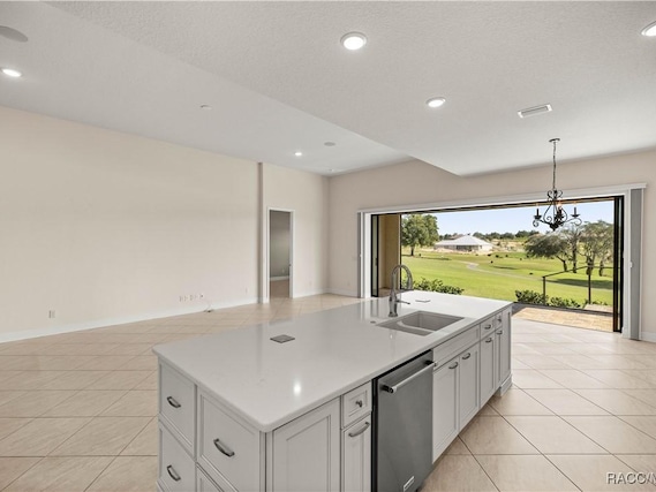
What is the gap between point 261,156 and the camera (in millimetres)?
5981

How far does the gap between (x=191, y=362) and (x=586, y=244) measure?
7.08 m

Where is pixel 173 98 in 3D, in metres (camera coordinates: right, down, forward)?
(-1.80, -1.72, 3.54)

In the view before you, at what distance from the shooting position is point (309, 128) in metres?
4.47

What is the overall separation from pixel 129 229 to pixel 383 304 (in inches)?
171

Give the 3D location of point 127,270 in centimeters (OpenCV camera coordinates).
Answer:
(-321, 39, 485)

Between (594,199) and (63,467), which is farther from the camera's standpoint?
(594,199)

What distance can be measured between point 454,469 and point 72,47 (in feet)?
14.0

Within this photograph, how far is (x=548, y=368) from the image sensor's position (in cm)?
338

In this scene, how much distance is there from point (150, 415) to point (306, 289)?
5252mm

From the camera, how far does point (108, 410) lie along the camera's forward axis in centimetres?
239

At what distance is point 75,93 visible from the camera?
3435mm

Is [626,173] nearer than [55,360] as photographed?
No

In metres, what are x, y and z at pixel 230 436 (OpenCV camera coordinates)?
(-0.33, 0.64, 1.03)

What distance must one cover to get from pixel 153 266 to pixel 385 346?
15.8 ft

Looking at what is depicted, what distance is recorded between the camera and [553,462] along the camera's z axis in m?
1.93

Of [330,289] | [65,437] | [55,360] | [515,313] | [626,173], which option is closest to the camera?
[65,437]

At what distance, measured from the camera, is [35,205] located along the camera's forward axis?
4055 mm

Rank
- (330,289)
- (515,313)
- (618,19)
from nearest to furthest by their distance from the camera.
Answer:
1. (618,19)
2. (515,313)
3. (330,289)

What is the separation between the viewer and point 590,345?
4146 millimetres

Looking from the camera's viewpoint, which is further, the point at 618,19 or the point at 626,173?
the point at 626,173

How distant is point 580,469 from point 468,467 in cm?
68

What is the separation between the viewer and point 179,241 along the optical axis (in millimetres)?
5441
